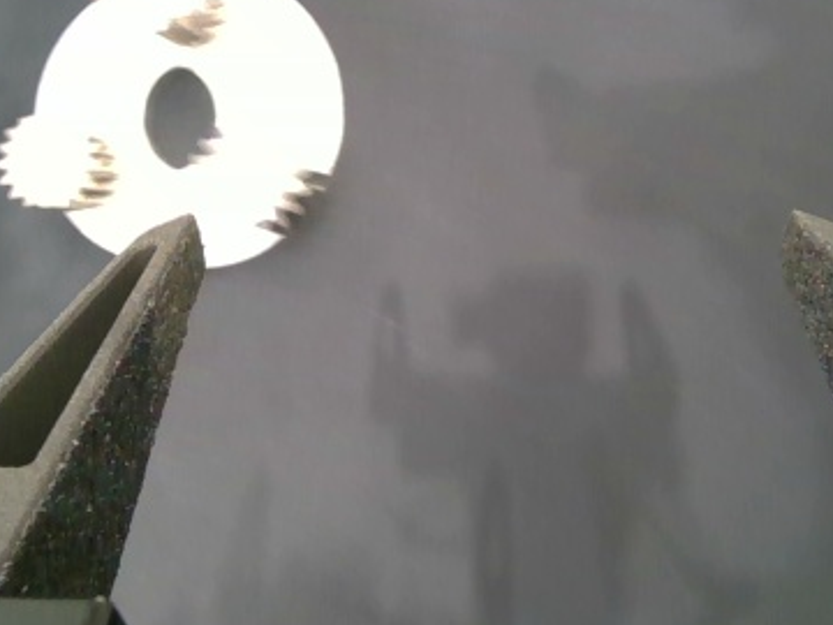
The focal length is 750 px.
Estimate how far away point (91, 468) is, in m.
0.084
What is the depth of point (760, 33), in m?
0.309
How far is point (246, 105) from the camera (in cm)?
33.9
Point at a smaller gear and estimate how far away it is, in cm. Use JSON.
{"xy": [54, 165], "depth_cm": 31.9}
